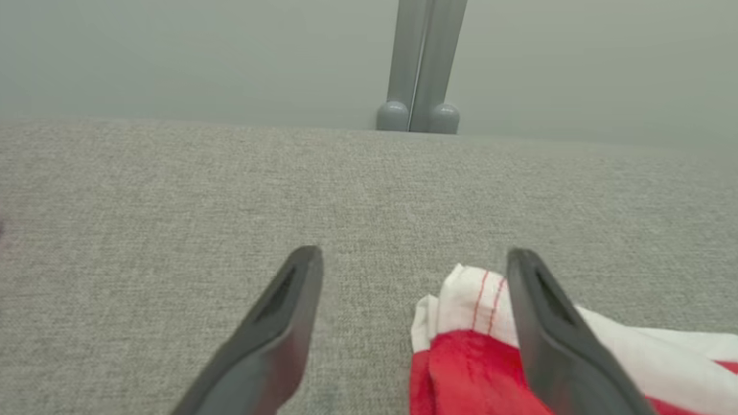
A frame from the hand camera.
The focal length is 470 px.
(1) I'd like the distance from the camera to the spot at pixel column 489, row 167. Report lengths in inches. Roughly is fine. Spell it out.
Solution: Ten inches.
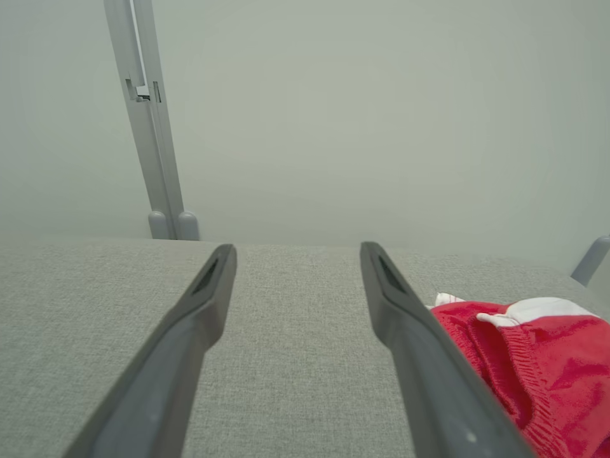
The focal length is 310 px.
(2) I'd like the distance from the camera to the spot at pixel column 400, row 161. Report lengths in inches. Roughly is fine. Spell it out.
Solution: Twenty-four inches.
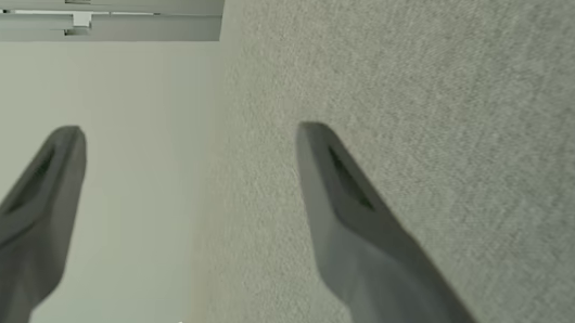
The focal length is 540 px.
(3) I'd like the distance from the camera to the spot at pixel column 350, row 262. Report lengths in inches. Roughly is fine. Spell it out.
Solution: Three inches.
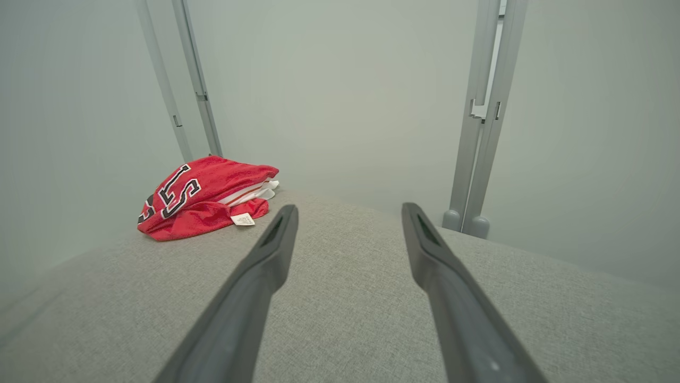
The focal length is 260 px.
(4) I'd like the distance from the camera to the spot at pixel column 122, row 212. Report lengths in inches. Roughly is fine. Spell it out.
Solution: Twenty-nine inches.
